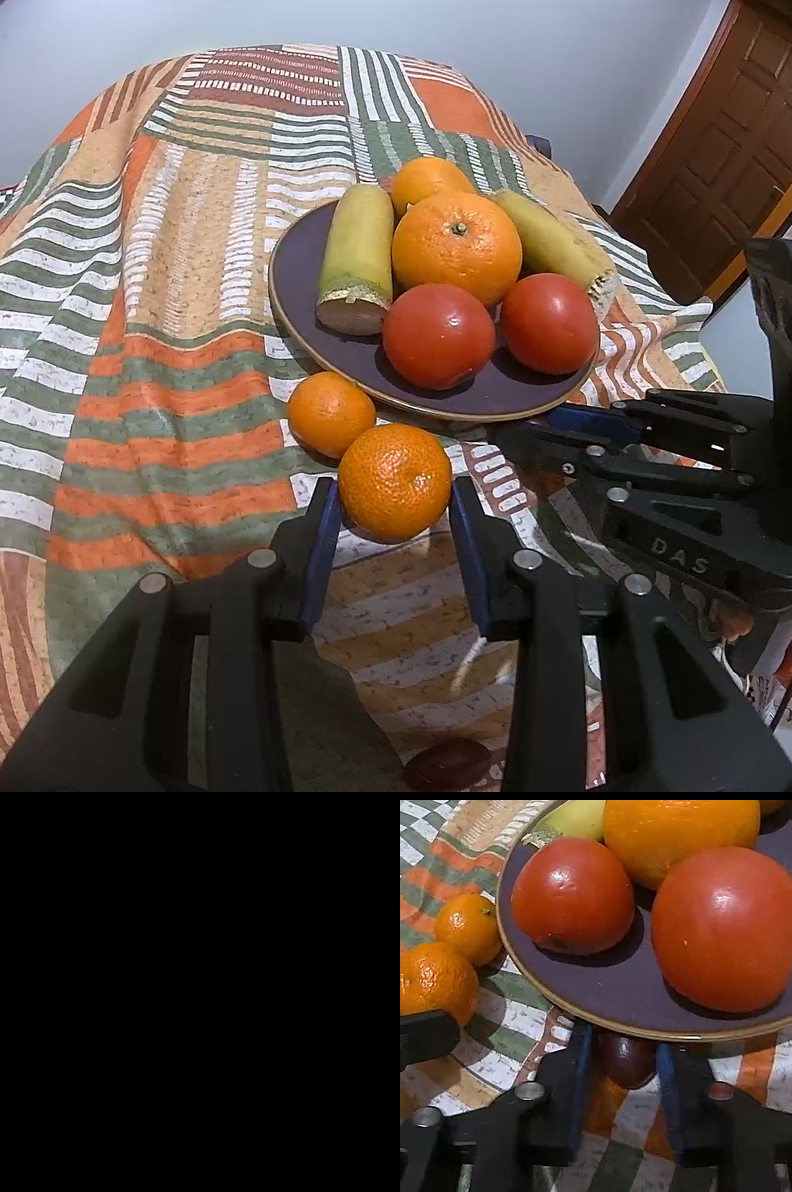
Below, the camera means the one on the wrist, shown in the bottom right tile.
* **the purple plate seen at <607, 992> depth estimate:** 12.0 cm
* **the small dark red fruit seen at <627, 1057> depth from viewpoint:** 10.9 cm
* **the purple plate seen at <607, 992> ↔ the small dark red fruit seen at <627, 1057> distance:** 2.4 cm
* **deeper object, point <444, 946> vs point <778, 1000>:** Point <444, 946>
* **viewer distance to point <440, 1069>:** 13.0 cm
